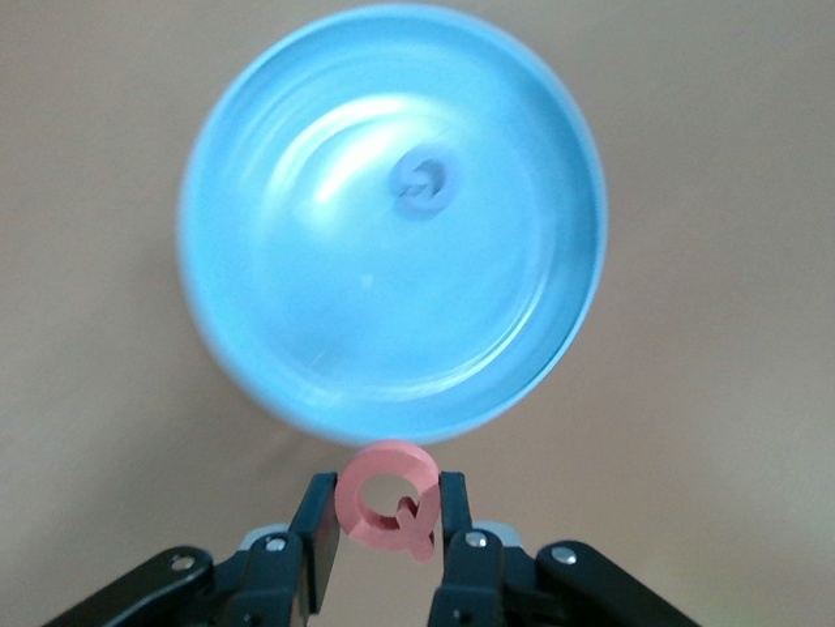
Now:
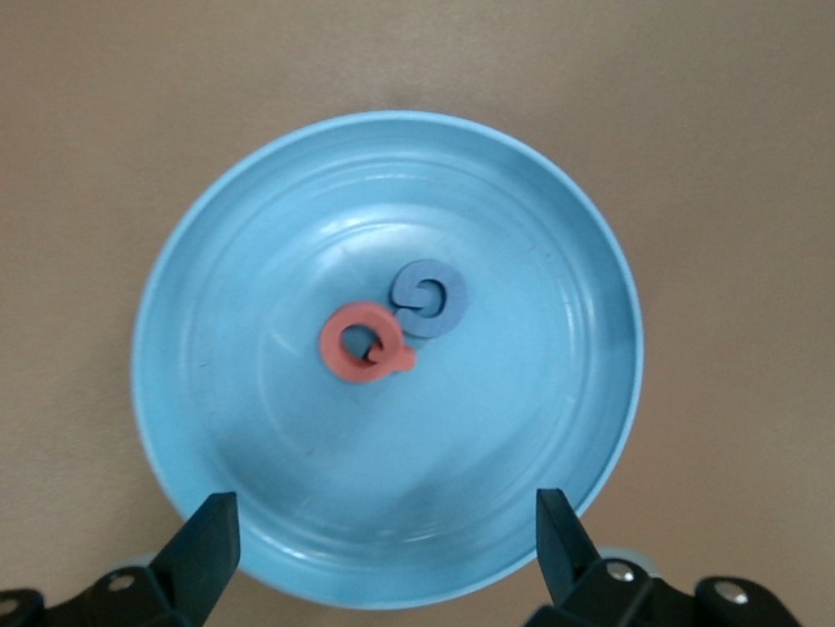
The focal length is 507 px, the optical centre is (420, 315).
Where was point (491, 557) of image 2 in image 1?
[473, 406]
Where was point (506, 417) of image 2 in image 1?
[490, 291]
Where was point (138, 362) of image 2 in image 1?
[189, 204]
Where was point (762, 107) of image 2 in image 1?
[706, 48]
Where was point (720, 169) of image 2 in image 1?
[671, 96]
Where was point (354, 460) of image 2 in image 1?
[360, 319]
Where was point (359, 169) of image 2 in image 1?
[382, 59]
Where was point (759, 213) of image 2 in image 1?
[700, 137]
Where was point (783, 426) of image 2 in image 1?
[708, 320]
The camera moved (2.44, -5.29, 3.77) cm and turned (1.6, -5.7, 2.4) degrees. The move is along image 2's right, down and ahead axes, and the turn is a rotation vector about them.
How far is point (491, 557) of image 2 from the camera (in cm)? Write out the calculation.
Same point in image 1: (473, 406)
Lens distortion: small
Without the rotation = (473, 406) rotated by (-1.6, 5.7, -2.4) degrees = (529, 419)
Parallax in y = 419 - 557 = -138 px
Pixels from centre = 419 - 315 = 104 px
Depth = (focal length * move down - pixels from centre * move ahead) / parallax = (507 * (-5.29) - 104 * 3.77) / (-138) = (-2682.03 - 392.08) / (-138) = -3074.11 / (-138) = 22.3 cm
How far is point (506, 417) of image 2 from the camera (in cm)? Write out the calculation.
Same point in image 1: (490, 291)
Lens distortion: small
Without the rotation = (490, 291) rotated by (-1.6, 5.7, -2.4) degrees = (541, 301)
Parallax in y = 301 - 417 = -116 px
Pixels from centre = 301 - 315 = -14 px
Depth = (focal length * move down - pixels from centre * move ahead) / parallax = (507 * (-5.29) - (-14) * 3.77) / (-116) = (-2682.03 - (-52.78)) / (-116) = -2629.25 / (-116) = 22.7 cm
